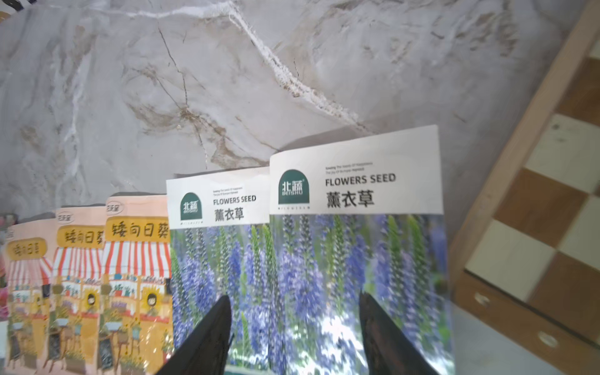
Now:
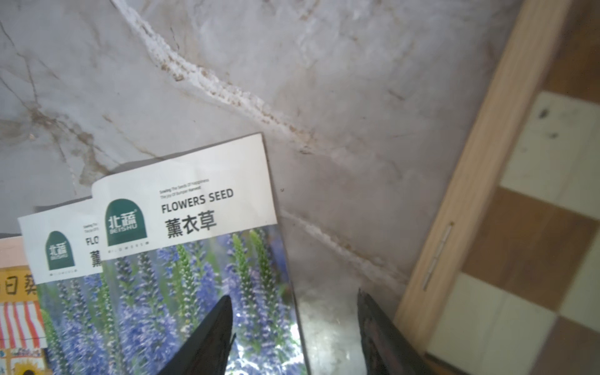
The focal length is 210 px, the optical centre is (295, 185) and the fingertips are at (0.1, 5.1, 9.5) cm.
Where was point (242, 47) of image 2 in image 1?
[346, 77]
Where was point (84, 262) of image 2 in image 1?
[209, 216]
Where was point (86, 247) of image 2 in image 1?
[212, 206]
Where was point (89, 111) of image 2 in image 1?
[225, 112]
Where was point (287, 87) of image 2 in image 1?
[377, 107]
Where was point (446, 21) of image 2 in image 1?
[502, 71]
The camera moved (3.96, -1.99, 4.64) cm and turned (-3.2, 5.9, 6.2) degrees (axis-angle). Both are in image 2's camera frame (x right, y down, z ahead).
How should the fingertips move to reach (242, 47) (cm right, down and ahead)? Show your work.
Same point in image 1: (346, 77)
Lens distortion: small
Without the rotation = (346, 77) rotated by (3.2, -5.9, -6.2) degrees = (312, 60)
Disparity in x = 312 - 242 = 70 px
Pixels from centre = 312 - 295 = 17 px
Depth = (focal length * move right - pixels from centre * move ahead) / disparity = (210 * 3.96 - 17 * 4.64) / 70 = (831.6 - 78.88) / 70 = 752.72 / 70 = 10.8 cm
Right of the camera ~ -2.8 cm
Down from the camera ~ -6.7 cm
Offset = (right, down, depth) - fingertips = (-2.8, -6.7, 10.8) - (0.1, 5.1, 9.5) = (-2.9, -11.8, 1.3) cm
Between the fingers? no
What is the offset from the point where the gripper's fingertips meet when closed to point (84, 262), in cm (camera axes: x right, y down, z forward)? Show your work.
Same point in image 1: (209, 216)
Lens distortion: small
Without the rotation = (209, 216) rotated by (3.2, -5.9, -6.2) degrees = (187, 216)
Disparity in x = 187 - 84 = 103 px
Pixels from centre = 187 - 295 = -108 px
Depth = (focal length * move right - pixels from centre * move ahead) / disparity = (210 * 3.96 - (-108) * 4.64) / 103 = (831.6 - (-501.12)) / 103 = 1332.72 / 103 = 12.9 cm
Right of the camera ~ -13.0 cm
Down from the camera ~ 4.4 cm
Offset = (right, down, depth) - fingertips = (-13.0, 4.4, 12.9) - (0.1, 5.1, 9.5) = (-13.1, -0.7, 3.4) cm
Between the fingers? no
